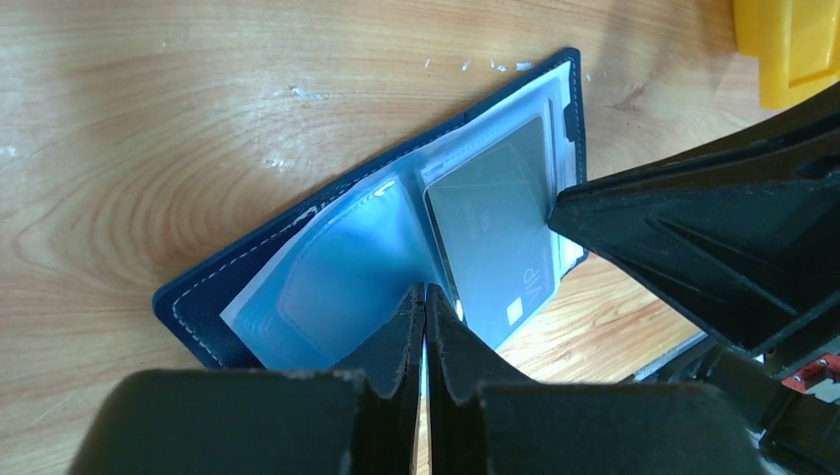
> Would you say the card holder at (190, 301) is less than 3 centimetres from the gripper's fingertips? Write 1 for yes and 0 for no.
0
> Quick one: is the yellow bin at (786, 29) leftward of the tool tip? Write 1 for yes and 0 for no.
0
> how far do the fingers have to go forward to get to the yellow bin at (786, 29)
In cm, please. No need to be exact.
11
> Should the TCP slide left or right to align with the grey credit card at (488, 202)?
right
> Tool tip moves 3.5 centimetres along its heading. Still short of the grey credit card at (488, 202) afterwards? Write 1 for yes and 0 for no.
0
